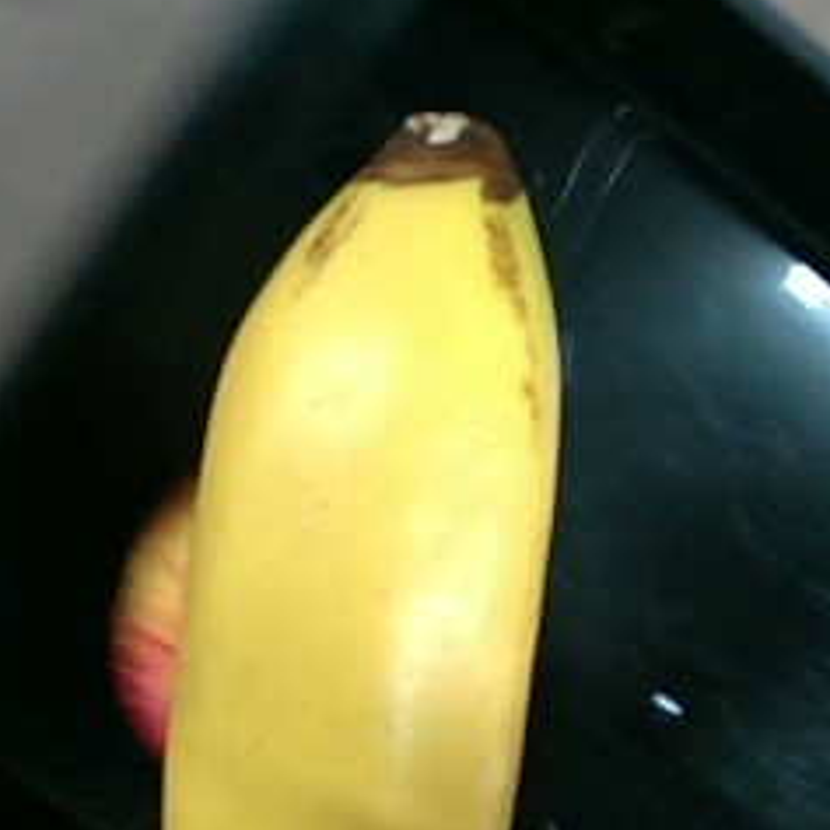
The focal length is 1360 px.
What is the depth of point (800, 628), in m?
0.322
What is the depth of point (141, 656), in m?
0.257
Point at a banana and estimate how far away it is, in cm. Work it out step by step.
Pixel: (386, 411)
Edge pixels: (181, 672), (523, 707)
Apparent size = sqrt((523 - 181)^2 + (707 - 672)^2) = 344 px
True size: about 3.6 cm
Depth = focal length * true size / apparent size = 1360 * 3.6 / 344 = 14.2 cm
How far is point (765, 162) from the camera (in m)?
0.276
